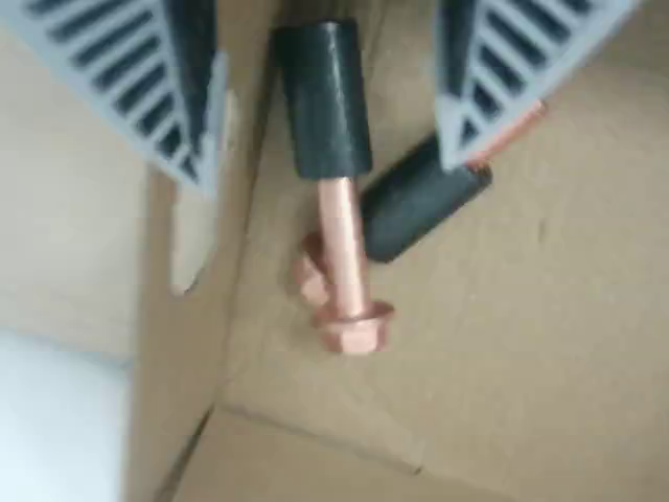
**Question:** For this image, determine the depth of the cardboard box near <544, 314>. (in m) A rough figure will do.
**Answer:** 0.17 meters

**Question:** distance from camera to the point at <569, 190>? (in m) A rough figure will do.
**Answer:** 0.16 meters

**Question:** What is the distance between the camera and the point at <294, 327>? (in m) A rough figure will do.
**Answer:** 0.19 meters

**Question:** what's the real distance the point at <296, 319> to the cardboard box near <544, 314>
(in m) A rough figure will do.
**Answer:** 0.09 meters

**Question:** How far from the camera would you say the point at <466, 473> is? (in m) A rough figure will do.
**Answer:** 0.19 meters

**Question:** please estimate depth for the point at <503, 260>
(in m) A rough figure will do.
**Answer:** 0.17 meters

